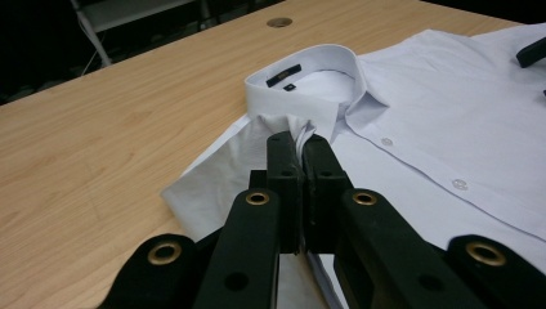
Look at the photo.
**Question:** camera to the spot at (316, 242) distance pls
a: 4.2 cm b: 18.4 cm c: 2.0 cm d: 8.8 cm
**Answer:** d

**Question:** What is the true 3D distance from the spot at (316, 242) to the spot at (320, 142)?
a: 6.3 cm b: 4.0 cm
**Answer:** b

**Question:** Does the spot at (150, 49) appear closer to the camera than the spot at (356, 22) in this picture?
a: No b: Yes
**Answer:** a

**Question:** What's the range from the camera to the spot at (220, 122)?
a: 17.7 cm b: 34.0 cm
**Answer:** b

